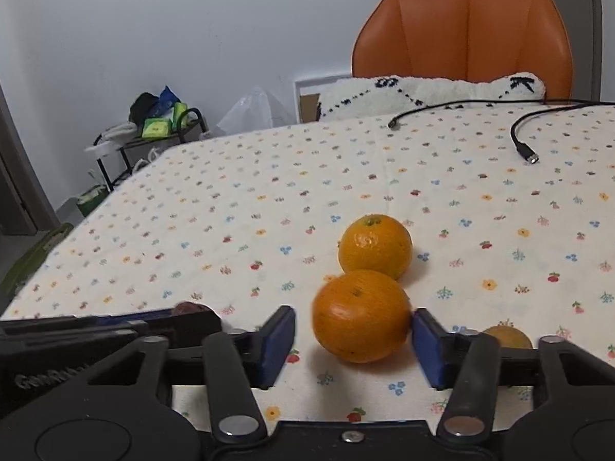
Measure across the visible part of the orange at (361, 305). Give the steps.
True size ≈ 4.0 cm
Edges: (360, 270), (363, 362)
Size in the image = √((363 − 360)² + (362 − 270)²) = 92 px
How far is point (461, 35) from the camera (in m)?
0.750
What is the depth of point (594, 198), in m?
0.238
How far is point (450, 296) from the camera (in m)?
0.194
